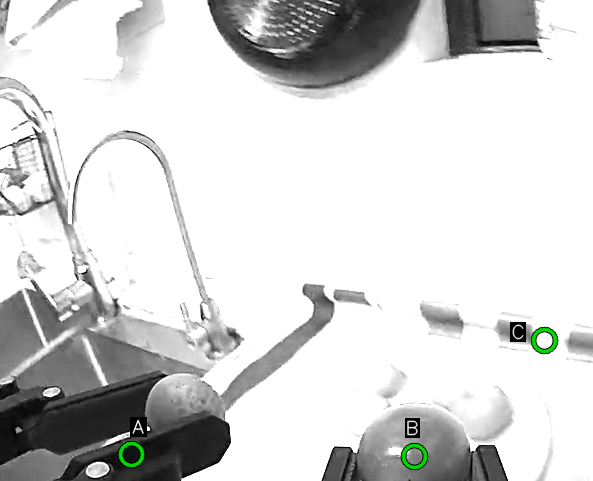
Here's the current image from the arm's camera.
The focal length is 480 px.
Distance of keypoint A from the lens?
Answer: approximately 122mm
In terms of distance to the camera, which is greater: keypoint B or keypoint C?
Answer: keypoint C
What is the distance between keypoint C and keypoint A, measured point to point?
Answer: approximately 359mm
